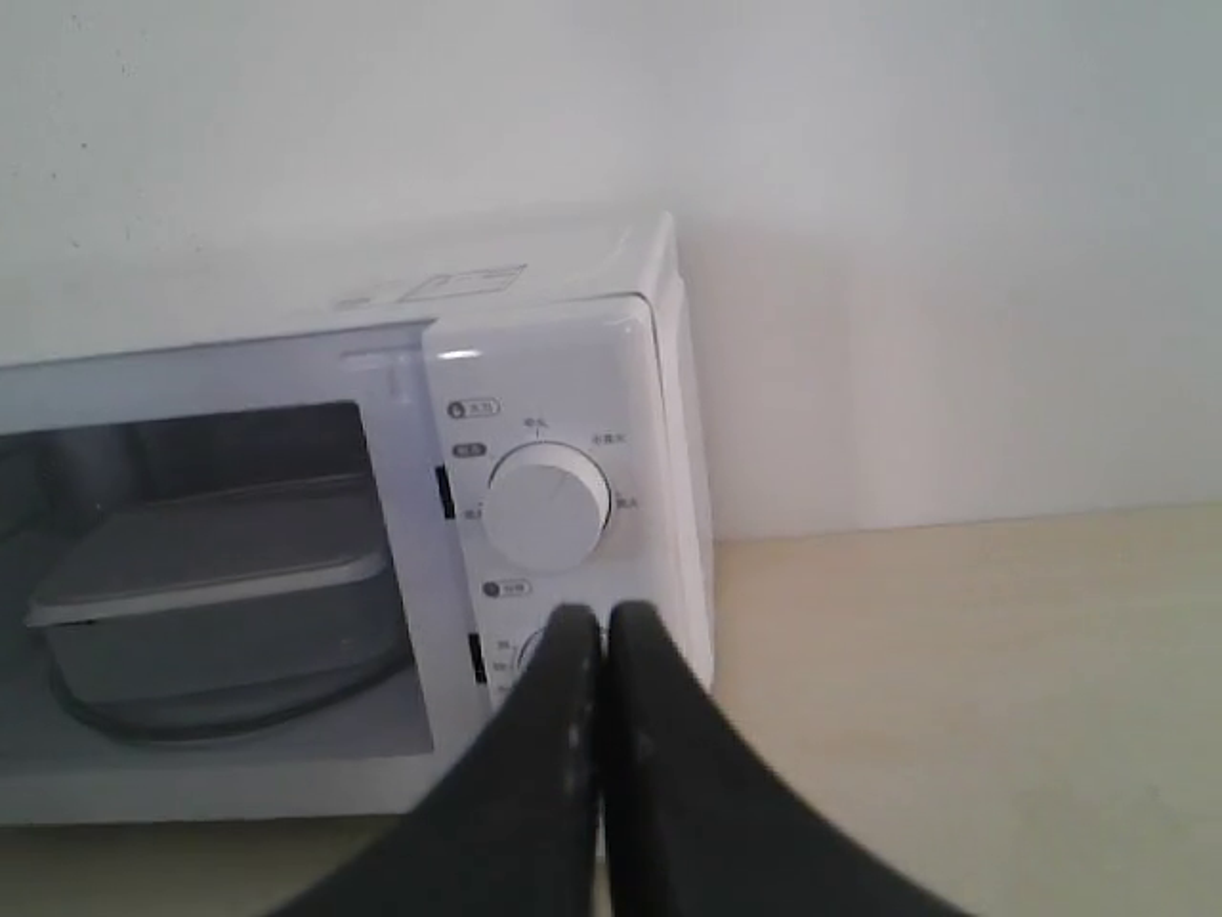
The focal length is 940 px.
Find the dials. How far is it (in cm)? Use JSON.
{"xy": [548, 505], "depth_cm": 33.5}
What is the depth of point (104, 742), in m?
0.485
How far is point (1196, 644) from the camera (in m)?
0.527
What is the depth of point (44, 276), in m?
0.707
